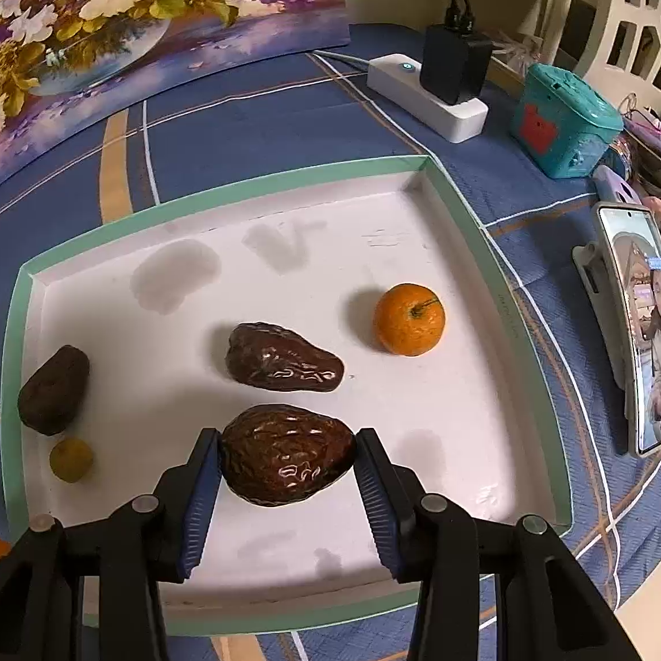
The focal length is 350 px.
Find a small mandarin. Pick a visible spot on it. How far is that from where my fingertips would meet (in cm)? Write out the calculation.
Where the fingertips would meet: at (287, 443), depth ≈ 12.9 cm
Small mandarin: at (408, 318), depth ≈ 15.4 cm
Forward = object depth − fingertip depth = 15.4 − 12.9 = 2.5 cm
Right of the fingertips ≈ 5.5 cm
Down from the fingertips ≈ -4.9 cm
Straight-line distance = √(forward² + right² + down²) = √(2.5² + 5.5² + (-4.9)²) = 7.8 cm
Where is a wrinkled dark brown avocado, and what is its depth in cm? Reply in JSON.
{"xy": [286, 453], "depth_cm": 10.3}
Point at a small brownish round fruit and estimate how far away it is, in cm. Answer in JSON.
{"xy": [70, 458], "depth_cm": 15.7}
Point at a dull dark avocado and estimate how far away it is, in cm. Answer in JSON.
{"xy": [53, 388], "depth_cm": 16.3}
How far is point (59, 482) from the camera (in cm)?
17.2
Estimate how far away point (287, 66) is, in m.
0.291
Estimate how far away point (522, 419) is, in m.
0.152
